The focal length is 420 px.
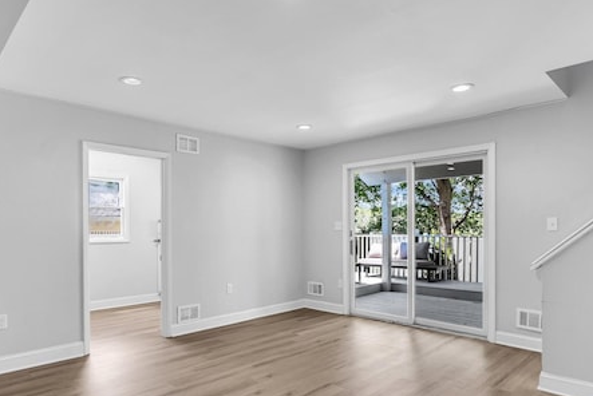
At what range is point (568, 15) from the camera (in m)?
2.53

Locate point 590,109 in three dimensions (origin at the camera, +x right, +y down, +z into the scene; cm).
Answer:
(268, -80, 409)

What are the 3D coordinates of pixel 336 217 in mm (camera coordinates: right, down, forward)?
(559, 286, 6044)

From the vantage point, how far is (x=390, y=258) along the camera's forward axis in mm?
5749

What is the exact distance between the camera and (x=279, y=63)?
3.10 m

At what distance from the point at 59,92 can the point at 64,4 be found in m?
1.67

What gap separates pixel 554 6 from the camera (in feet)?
7.92

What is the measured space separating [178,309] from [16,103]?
2.62 metres

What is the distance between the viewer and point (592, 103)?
408 cm

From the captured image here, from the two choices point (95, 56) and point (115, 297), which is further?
point (115, 297)

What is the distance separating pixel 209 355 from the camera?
13.0 ft

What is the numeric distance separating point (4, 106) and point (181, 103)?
4.88 feet

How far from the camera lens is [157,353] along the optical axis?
157 inches

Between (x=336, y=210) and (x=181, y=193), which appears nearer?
(x=181, y=193)

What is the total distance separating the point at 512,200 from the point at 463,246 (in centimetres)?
87

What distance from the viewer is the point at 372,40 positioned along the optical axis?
2.77m

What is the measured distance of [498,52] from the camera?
10.0 feet

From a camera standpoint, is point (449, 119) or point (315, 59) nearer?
point (315, 59)

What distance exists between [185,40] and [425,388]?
2.98 m

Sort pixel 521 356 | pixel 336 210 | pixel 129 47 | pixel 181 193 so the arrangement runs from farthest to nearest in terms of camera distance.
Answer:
pixel 336 210
pixel 181 193
pixel 521 356
pixel 129 47

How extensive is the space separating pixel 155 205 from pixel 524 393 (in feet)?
19.0

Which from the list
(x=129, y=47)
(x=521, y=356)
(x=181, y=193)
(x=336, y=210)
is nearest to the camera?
(x=129, y=47)

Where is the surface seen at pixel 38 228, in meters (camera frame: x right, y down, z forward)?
(-2.33, 0.27, 3.69)
